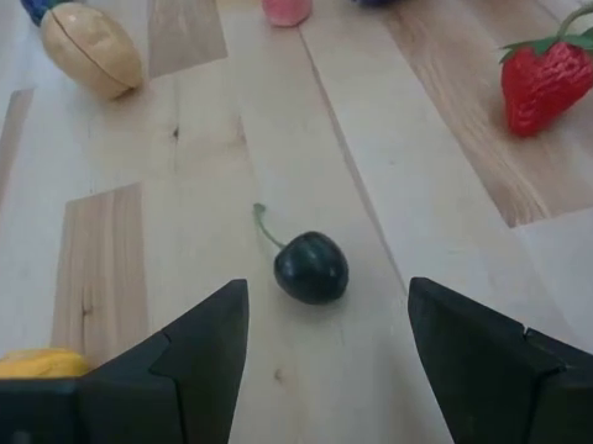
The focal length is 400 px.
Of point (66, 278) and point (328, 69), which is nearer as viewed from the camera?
point (66, 278)

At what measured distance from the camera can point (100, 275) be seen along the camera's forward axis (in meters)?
0.16

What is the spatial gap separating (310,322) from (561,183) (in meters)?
0.11

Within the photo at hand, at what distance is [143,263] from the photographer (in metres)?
0.16

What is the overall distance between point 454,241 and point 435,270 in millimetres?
14

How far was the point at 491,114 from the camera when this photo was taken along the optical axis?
0.583 feet

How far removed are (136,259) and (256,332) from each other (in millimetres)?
62

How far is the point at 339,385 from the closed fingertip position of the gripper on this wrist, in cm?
3.9

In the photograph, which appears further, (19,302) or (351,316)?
(19,302)

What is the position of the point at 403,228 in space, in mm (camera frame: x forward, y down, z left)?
(155, 3, -41)

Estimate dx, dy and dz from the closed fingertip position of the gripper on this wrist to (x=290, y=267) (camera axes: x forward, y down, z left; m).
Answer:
(0.023, -0.005, 0.011)

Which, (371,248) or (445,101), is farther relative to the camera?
(445,101)

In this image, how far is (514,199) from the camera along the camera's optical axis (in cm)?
15.4

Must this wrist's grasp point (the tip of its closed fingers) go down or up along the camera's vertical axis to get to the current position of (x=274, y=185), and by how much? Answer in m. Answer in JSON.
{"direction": "up", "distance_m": 0.035}

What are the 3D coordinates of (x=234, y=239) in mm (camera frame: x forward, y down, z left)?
(163, 7, 25)

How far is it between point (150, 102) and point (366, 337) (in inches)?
6.57

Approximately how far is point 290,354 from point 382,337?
0.03 metres

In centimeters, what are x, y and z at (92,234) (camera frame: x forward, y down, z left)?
(17.5, 0.6, 9.0)

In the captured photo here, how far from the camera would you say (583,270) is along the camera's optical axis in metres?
0.14

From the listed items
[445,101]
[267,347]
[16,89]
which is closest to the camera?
[267,347]

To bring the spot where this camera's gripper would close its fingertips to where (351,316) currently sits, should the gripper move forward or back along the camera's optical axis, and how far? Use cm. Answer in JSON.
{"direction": "forward", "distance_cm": 3.1}

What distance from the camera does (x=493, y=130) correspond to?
17.3 centimetres

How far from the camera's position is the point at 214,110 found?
206 millimetres

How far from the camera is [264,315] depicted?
14.5 cm

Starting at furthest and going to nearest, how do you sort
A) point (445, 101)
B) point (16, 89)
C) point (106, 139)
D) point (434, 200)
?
point (16, 89)
point (106, 139)
point (445, 101)
point (434, 200)

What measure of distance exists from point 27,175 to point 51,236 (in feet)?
0.15

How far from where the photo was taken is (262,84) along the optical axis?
0.21 meters
